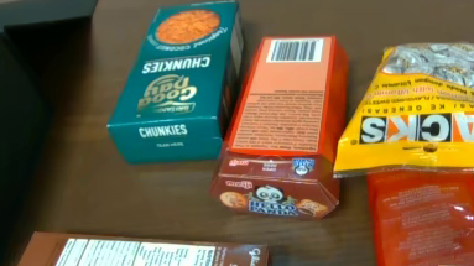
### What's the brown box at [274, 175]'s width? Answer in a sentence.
The width across the brown box at [274, 175] works out to 69 millimeters.

